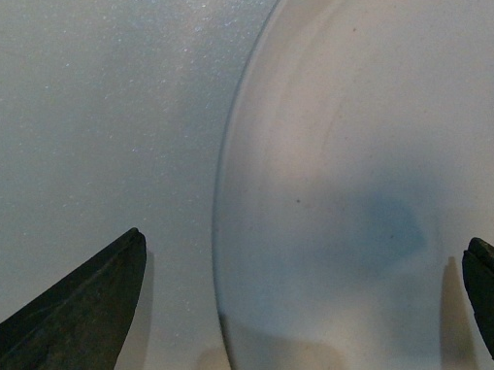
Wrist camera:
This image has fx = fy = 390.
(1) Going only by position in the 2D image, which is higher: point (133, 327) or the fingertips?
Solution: The fingertips are higher in the 2D image.
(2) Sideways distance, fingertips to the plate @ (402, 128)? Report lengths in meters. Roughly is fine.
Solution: Probably 0.03 m to the right.
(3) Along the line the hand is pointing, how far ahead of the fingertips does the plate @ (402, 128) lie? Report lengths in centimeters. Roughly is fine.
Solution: It's 2 cm.
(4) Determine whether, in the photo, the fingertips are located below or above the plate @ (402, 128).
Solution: In the photo, the fingertips are below the plate @ (402, 128).
